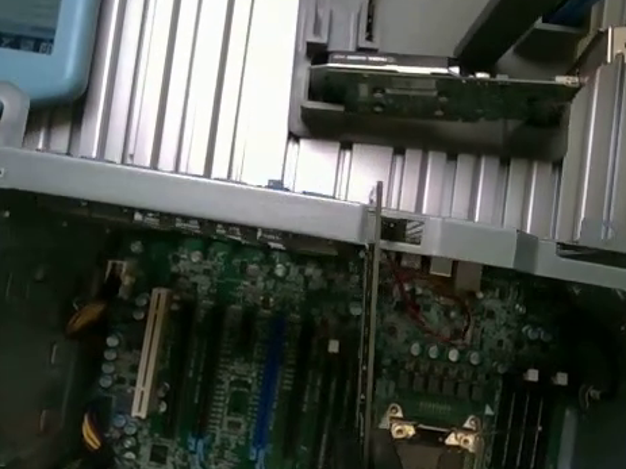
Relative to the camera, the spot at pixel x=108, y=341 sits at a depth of 0.358 m.
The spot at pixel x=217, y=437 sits 0.364 m from the camera.
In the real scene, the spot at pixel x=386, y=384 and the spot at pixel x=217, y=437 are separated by 0.122 m, point to point.
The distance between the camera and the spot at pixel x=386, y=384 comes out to 0.367 m.
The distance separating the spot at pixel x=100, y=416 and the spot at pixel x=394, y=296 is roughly 0.216 m.
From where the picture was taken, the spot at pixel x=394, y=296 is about 0.370 m away.
